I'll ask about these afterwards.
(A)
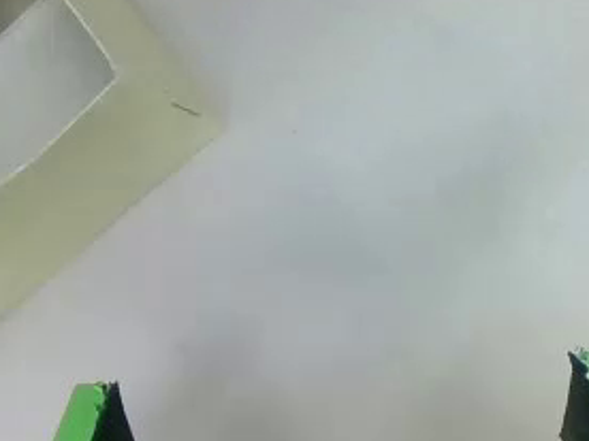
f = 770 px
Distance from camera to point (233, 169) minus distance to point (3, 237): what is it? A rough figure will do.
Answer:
Around 4 cm deeper.
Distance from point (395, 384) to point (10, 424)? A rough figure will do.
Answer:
Roughly 14 cm.
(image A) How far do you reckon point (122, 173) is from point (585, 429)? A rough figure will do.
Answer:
Estimated: 16 cm.
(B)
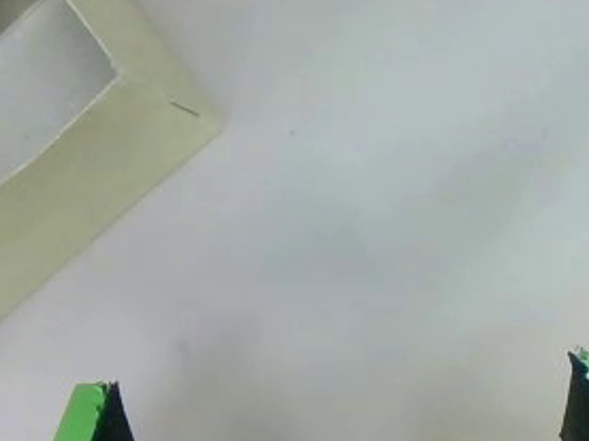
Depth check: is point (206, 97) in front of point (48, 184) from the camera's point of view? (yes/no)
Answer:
no
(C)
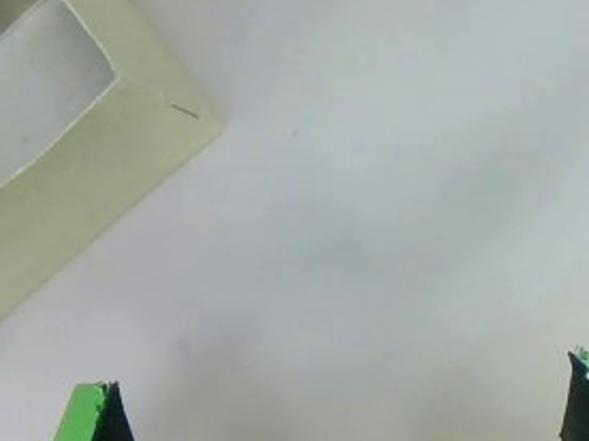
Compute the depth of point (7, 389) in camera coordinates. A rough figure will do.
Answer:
Point (7, 389) sits about 27 cm away.
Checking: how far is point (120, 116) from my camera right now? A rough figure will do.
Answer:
19 cm or so.
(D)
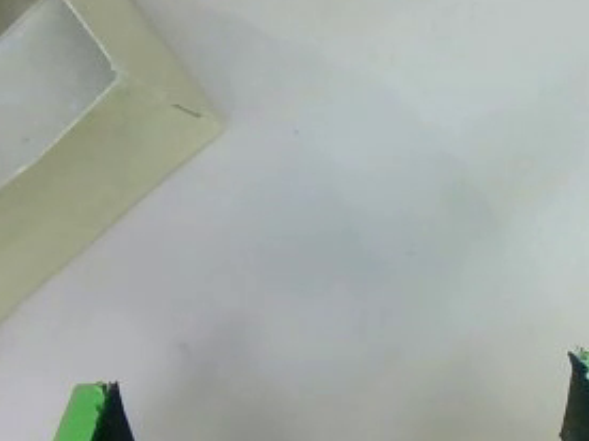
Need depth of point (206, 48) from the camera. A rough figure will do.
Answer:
Its depth is about 26 cm.
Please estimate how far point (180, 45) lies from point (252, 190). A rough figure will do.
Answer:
About 6 cm.
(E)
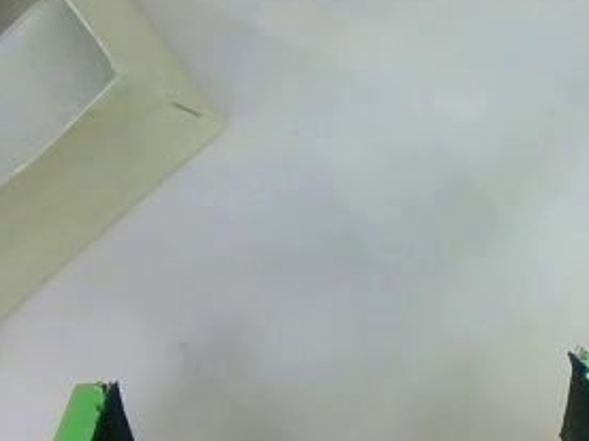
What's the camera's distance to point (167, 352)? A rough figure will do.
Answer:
Looks like 26 cm.
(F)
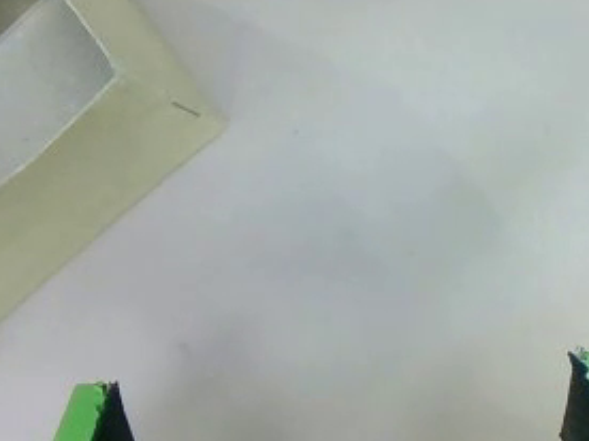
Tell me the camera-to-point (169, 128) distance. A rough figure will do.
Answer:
Around 22 cm.
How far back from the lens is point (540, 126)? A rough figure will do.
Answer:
Its depth is about 23 cm.
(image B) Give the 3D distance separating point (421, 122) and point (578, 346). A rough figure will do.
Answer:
Close to 9 cm.
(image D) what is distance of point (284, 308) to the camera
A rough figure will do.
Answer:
Somewhere near 25 cm.
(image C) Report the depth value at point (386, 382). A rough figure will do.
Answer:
I'd say 24 cm.
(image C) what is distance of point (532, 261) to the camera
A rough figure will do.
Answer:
Maybe 23 cm.
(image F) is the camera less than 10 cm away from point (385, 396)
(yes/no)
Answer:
no
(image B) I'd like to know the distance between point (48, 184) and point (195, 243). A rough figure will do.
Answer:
approx 6 cm
